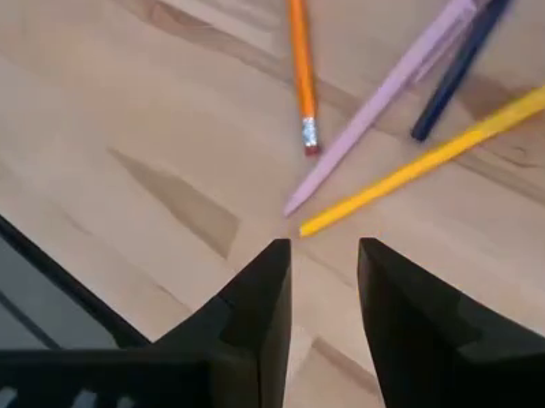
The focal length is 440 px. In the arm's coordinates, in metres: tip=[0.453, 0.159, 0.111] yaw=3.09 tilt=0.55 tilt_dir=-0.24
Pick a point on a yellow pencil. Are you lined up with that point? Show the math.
Yellow pencil: at (471, 139)
Where the gripper would land: (437, 169)
Error right in the picture ≈ 0.013 m
Error up in the picture ≈ 0.015 m
Picture right, in the arm's axes = (cos(yaw), sin(yaw)) = (cos(3.09), sin(3.09)) = (-0.999, 0.052)
Picture up, in the arm's axes = (-sin(yaw), cos(yaw)) = (-0.052, -0.999)
Move = error right · picture right + error up · picture up = 0.013 · (-0.999, 0.052) + 0.015 · (-0.052, -0.999) = (-0.014, -0.014) m
Goal = tip + move = (0.453, 0.159) + (-0.014, -0.014) = (0.439, 0.145) m
Length of the move = √((-0.014)² + (-0.014)²) = 0.01980 m
Lined up (within 0.02 m)? 0.01980 < 0.02, so yes
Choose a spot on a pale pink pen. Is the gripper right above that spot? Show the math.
Pale pink pen: at (391, 89)
Where the gripper would land: (437, 169)
Error right in the picture ≈ -0.023 m
Error up in the picture ≈ 0.035 m
Picture right, in the arm's axes = (cos(yaw), sin(yaw)) = (cos(3.09), sin(3.09)) = (-0.999, 0.052)
Picture up, in the arm's axes = (-sin(yaw), cos(yaw)) = (-0.052, -0.999)
Move = error right · picture right + error up · picture up = -0.023 · (-0.999, 0.052) + 0.035 · (-0.052, -0.999) = (0.021, -0.036) m
Goal = tip + move = (0.453, 0.159) + (0.021, -0.036) = (0.474, 0.123) m
Length of the move = √(0.021² + (-0.036)²) = 0.042 m
Lined up (within 0.02 m)? 0.042 ≥ 0.02, so no
